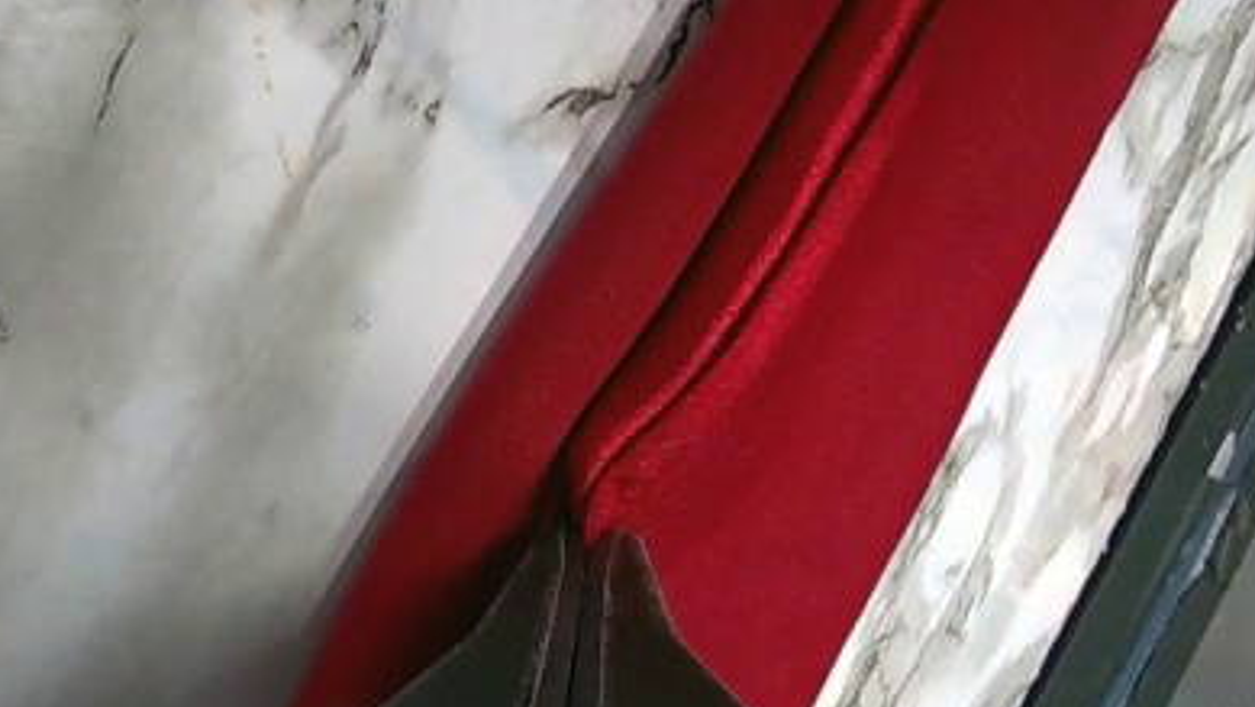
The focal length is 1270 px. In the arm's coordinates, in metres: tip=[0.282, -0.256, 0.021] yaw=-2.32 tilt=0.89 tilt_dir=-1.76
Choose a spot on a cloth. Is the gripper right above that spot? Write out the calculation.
Cloth: pixel (746, 350)
Going straight down, the gripper lands at: (545, 534)
Offset right in the image ≈ 0.025 m
Offset up in the image ≈ 0.020 m
Image right, in the arm's axes = (cos(yaw), sin(yaw)) = (cos(-2.32), sin(-2.32)) = (-0.681, -0.732)
Image up, in the arm's axes = (-sin(yaw), cos(yaw)) = (0.732, -0.681)
Move = offset right * image right + offset up * image up = 0.025 * (-0.681, -0.732) + 0.020 * (0.732, -0.681) = (-0.002, -0.032) m
New position = tip + move = (0.282, -0.256) + (-0.002, -0.032) = (0.280, -0.288) m
Length of the move = sqrt((-0.002)^2 + (-0.032)^2) = 0.032 m
Lined up (within 0.02 m)? 0.032 >= 0.02, so no
